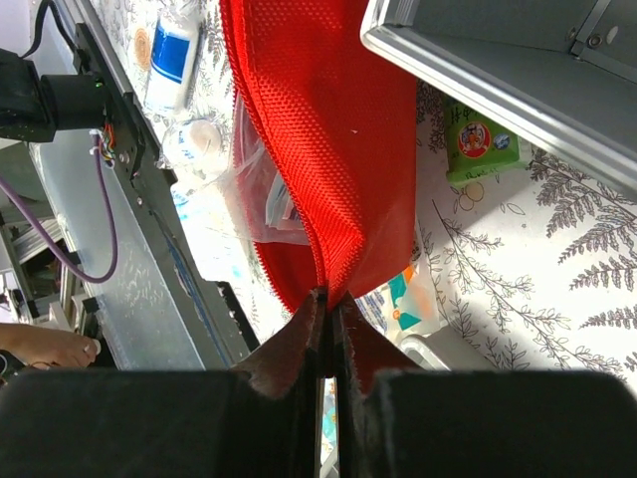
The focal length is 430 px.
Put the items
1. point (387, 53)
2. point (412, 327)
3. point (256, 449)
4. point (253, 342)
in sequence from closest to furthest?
point (256, 449), point (387, 53), point (412, 327), point (253, 342)

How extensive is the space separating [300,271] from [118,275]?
623mm

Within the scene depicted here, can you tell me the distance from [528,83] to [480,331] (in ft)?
0.555

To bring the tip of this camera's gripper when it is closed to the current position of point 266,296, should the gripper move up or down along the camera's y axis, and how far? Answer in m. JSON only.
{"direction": "down", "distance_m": 0.031}

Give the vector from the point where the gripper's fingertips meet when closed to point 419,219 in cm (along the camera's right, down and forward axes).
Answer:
(5.3, -3.1, 9.2)

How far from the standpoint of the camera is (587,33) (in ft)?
0.513

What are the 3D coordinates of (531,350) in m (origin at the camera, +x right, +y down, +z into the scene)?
(0.106, 0.055, 0.208)

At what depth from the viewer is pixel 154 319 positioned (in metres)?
0.620

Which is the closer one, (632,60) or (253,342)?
(632,60)

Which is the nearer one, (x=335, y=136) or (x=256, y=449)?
(x=256, y=449)

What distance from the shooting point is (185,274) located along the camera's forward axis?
1.627 ft

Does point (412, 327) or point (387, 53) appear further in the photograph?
point (412, 327)

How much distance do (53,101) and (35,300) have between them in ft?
6.218

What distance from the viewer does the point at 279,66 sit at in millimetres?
102

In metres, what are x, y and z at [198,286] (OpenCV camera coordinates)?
(-0.133, 0.053, 0.483)

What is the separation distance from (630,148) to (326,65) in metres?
0.067

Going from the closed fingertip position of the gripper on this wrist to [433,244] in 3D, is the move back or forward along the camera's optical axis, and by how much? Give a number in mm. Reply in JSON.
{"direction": "forward", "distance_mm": 88}

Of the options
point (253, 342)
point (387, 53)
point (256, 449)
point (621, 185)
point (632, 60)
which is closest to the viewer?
point (256, 449)

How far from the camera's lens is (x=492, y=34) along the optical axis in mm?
117

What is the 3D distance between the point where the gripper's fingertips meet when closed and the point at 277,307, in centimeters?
23.1

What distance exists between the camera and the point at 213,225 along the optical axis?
14.79 inches

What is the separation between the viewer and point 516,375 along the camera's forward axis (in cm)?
3.3

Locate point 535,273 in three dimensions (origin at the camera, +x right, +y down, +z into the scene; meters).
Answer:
(0.102, 0.016, 0.198)

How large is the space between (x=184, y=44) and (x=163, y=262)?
0.276 m

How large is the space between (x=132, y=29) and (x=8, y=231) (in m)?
2.260

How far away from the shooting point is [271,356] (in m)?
0.087

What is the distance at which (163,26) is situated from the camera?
34.2 centimetres
